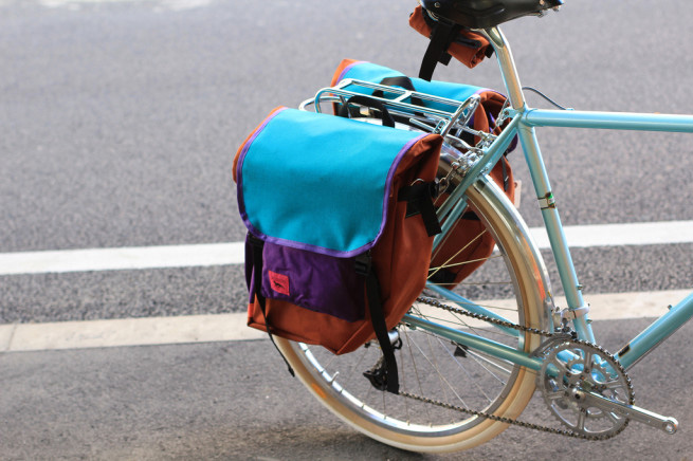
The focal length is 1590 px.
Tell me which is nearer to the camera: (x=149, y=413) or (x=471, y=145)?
(x=471, y=145)

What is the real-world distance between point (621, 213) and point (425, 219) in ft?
14.0

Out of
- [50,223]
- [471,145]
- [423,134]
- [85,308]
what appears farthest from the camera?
[50,223]

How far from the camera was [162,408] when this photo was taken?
572 cm

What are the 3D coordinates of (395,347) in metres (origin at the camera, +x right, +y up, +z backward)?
(0.15, -0.36, -4.91)

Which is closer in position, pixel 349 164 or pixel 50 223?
pixel 349 164

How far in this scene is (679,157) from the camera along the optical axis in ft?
29.9

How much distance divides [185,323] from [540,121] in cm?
291

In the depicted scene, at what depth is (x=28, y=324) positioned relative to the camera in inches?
270

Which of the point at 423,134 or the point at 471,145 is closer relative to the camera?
the point at 423,134

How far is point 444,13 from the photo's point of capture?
13.8ft

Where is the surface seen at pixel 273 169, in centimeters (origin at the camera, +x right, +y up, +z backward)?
(-19, 16, -416)

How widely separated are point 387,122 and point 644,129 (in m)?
0.68

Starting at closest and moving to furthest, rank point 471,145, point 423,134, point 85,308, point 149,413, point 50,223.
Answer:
point 423,134 → point 471,145 → point 149,413 → point 85,308 → point 50,223

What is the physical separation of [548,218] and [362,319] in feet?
1.99

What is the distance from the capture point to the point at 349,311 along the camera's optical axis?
13.6ft

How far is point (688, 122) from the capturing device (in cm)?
387

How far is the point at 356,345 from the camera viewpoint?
14.1ft

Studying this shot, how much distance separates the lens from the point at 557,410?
462cm

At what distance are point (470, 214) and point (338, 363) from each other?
155 cm

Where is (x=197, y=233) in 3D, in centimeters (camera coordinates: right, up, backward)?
(-77, -1, -819)

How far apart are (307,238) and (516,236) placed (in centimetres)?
56

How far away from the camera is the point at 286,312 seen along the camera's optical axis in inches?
176
